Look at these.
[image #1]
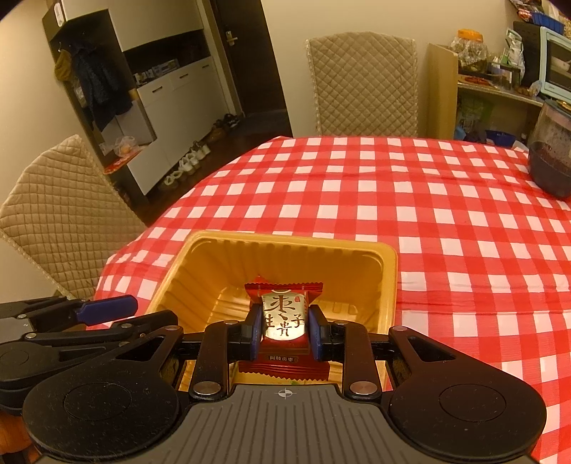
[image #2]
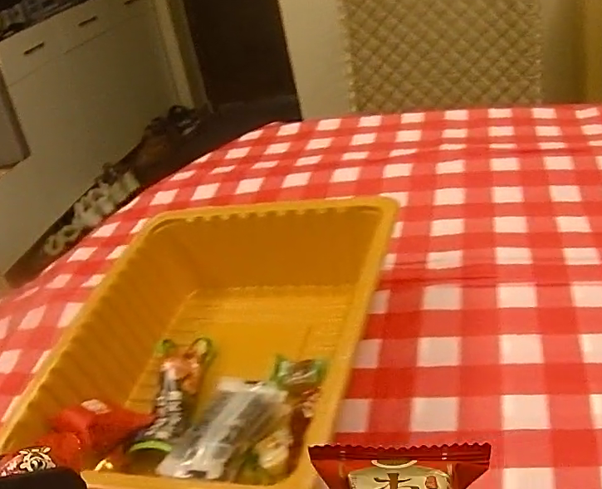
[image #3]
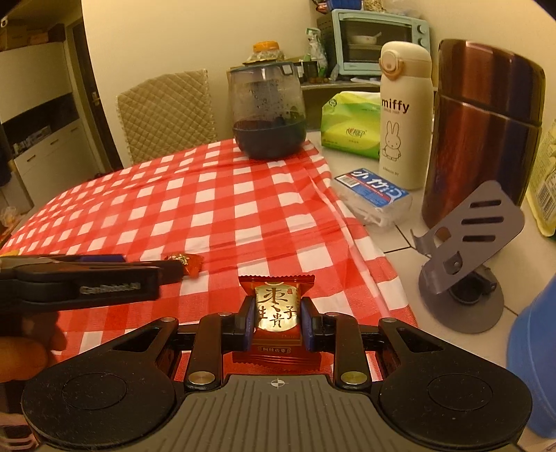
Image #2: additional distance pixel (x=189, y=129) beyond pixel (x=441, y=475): 315 cm
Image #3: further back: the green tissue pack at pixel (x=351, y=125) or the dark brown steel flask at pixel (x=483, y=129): The green tissue pack
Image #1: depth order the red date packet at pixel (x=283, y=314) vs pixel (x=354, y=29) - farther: Pixel (x=354, y=29)
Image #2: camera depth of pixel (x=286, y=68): 336 cm
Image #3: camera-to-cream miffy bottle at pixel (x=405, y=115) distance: 25 cm
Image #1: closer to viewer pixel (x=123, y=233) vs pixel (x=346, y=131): Pixel (x=123, y=233)
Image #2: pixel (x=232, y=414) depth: 36 cm
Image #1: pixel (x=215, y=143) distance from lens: 258 cm
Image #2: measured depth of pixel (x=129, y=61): 302 cm
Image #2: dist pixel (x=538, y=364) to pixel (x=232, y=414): 20 cm
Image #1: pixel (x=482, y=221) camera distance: 30 cm
